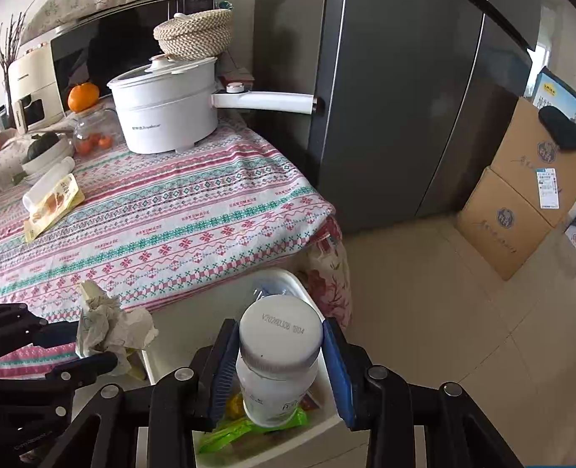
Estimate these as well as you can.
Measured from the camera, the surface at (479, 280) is 27.6 inches away.
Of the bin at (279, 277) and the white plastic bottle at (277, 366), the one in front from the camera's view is the white plastic bottle.
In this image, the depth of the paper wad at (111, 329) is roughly 5.7 inches.
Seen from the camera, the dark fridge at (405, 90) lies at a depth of 17.8 inches.
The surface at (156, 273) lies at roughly 10.8 inches from the camera.
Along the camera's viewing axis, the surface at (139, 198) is 14.7 inches out.
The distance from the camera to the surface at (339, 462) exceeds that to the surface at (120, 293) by 4.0 inches.
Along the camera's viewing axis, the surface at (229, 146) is 19.2 inches out.
